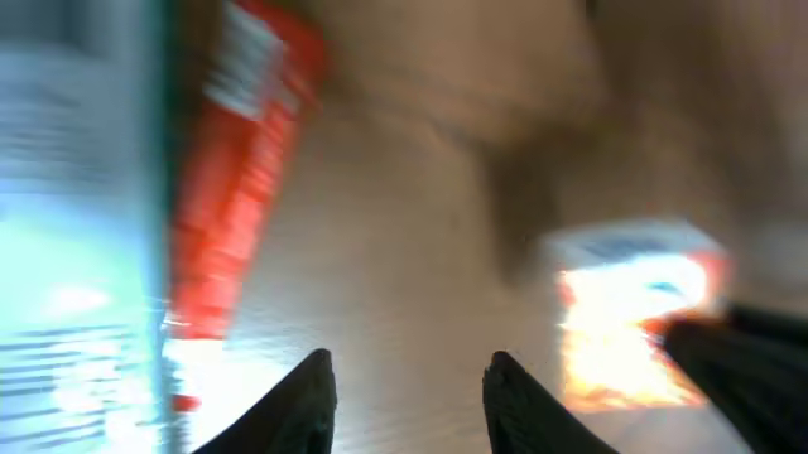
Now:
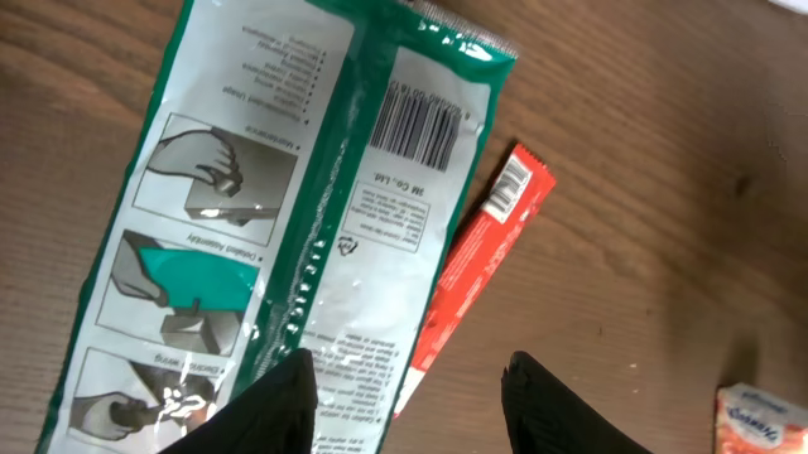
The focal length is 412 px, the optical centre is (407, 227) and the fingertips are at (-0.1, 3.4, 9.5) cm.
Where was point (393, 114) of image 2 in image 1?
out of view
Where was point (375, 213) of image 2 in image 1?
out of view
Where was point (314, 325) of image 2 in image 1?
out of view
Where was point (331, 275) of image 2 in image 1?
out of view
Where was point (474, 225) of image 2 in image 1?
[205, 130]
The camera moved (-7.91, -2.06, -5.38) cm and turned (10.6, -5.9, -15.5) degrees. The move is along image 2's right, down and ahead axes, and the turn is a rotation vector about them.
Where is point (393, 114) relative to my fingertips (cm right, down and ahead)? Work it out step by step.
Same point in image 1: out of view, so can't triangulate
Depth by eye ≈ 17.8 cm
Right of the camera = (x - centre x) × depth / focal length = (393 - 407) × 17.8 / 412 = -0.6 cm
Down from the camera = (y - centre y) × depth / focal length = (114 - 227) × 17.8 / 412 = -4.9 cm
Offset = (right, down, depth) - fingertips = (-0.6, -4.9, 17.8) - (-0.1, 3.4, 9.5) = (-0.5, -8.3, 8.3) cm
Would the fingertips close on that exact spot? no
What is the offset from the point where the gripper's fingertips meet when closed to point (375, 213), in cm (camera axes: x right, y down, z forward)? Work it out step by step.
Same point in image 1: out of view, so can't triangulate
Depth by eye ≈ 17.9 cm
Right of the camera = (x - centre x) × depth / focal length = (375 - 407) × 17.9 / 412 = -1.4 cm
Down from the camera = (y - centre y) × depth / focal length = (213 - 227) × 17.9 / 412 = -0.6 cm
Offset = (right, down, depth) - fingertips = (-1.4, -0.6, 17.9) - (-0.1, 3.4, 9.5) = (-1.3, -4.0, 8.4) cm
Would the fingertips close on that exact spot? no
